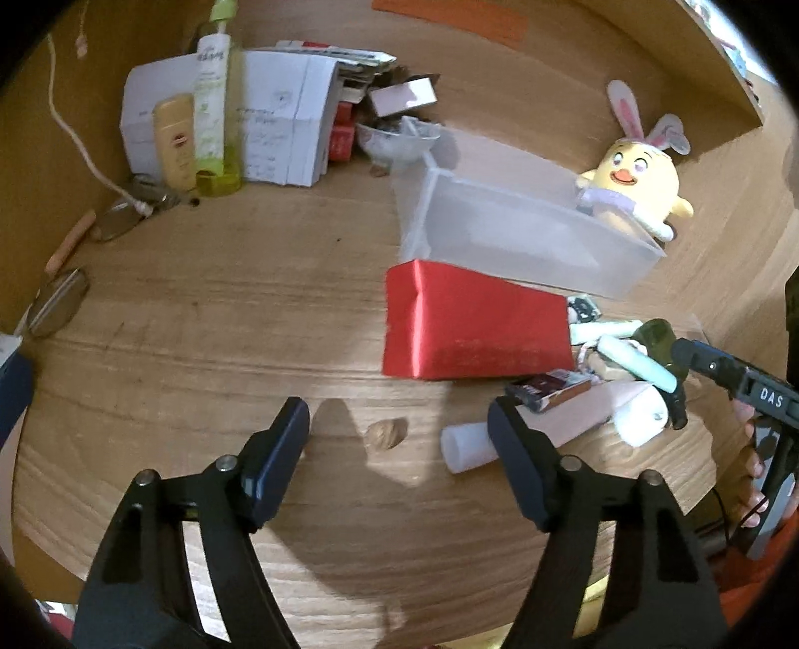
Judging by the image, how wide do you think the red pouch seen at [456, 323] is in centimeters? Digits only. 5.4
